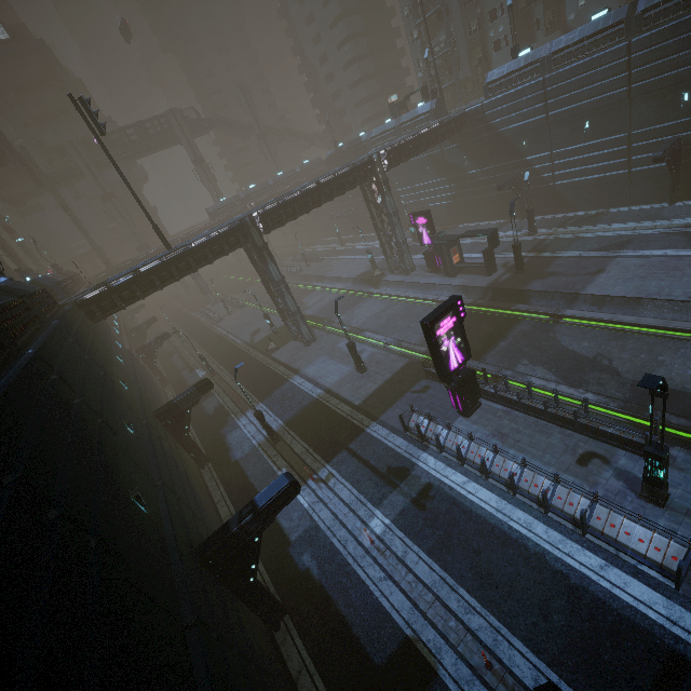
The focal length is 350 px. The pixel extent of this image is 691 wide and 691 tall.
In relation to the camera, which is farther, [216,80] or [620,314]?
[216,80]

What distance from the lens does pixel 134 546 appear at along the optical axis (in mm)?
7973

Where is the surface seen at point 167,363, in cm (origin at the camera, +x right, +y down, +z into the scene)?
(-2225, 223, 4328)

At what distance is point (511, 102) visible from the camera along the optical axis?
3244cm

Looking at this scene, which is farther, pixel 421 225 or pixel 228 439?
pixel 421 225

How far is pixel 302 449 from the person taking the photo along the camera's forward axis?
20.2m

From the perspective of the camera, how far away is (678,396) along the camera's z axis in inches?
600

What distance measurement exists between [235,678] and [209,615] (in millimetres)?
1619

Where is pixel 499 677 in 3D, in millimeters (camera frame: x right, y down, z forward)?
(4192, 9046, 9414)

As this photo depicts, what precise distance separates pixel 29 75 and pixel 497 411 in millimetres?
88750

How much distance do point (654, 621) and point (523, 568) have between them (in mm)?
3203

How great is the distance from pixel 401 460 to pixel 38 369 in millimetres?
14167

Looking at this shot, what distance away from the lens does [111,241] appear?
6981 cm

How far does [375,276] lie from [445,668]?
113 feet

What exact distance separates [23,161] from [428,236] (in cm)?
5616

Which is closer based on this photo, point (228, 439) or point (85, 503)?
point (85, 503)

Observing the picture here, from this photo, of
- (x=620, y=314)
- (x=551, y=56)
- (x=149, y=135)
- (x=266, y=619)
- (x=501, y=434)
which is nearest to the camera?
(x=266, y=619)

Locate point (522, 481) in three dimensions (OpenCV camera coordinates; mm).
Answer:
(6746, 5178, 13203)

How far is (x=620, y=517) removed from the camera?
10.8 meters

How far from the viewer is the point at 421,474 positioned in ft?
51.5

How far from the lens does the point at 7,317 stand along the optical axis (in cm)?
1117

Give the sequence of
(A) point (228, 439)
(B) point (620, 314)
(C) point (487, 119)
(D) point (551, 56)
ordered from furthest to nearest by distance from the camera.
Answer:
(C) point (487, 119) > (D) point (551, 56) > (A) point (228, 439) > (B) point (620, 314)

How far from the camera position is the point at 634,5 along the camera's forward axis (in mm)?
24156
